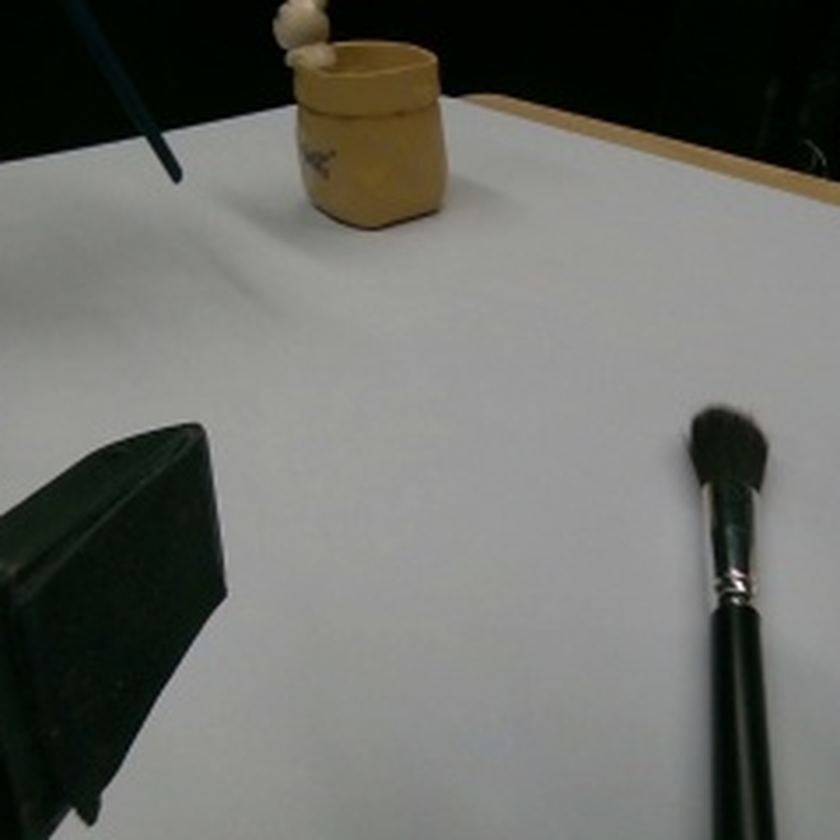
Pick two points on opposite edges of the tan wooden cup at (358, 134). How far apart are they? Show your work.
Physical size ≈ 7.1 cm
Edge pixels: (298, 139), (438, 129)
Apparent size = √((438 - 298)² + (139 - 129)²) = 140 px
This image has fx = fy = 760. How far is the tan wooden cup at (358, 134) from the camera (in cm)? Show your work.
Depth = focal length × physical size / apparent size = 760 × 7.1 / 140 = 38.5 cm
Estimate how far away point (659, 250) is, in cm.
37.4
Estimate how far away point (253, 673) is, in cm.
17.8
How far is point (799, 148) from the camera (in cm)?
185.2
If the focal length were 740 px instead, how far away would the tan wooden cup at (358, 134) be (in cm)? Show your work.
Depth = focal length × physical size / apparent size = 740 × 7.1 / 140 = 37.5 cm
